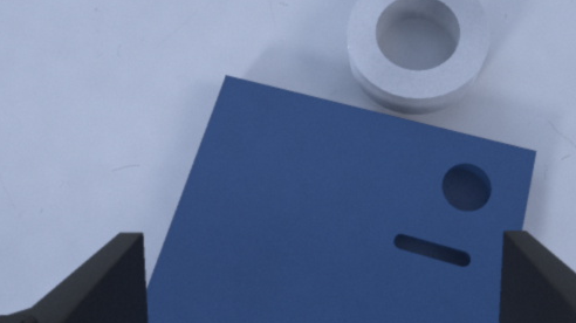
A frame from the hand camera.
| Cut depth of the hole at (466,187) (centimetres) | 1 cm |
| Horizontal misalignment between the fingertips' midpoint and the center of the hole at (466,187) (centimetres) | 6 cm |
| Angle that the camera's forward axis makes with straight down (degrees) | 16 degrees |
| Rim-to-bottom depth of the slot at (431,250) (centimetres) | 1 cm |
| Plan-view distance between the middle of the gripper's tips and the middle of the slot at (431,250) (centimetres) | 3 cm |
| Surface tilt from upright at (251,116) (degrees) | 90 degrees |
